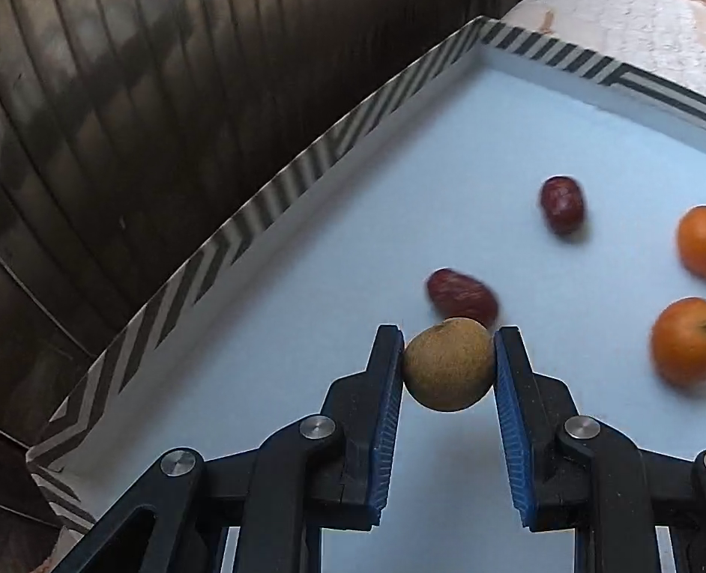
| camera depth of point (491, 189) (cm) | 21 |
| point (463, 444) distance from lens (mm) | 145 |
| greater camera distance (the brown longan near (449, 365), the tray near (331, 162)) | tray |
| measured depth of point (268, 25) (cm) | 28 |
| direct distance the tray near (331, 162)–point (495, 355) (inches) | 5 |
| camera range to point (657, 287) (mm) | 166 |
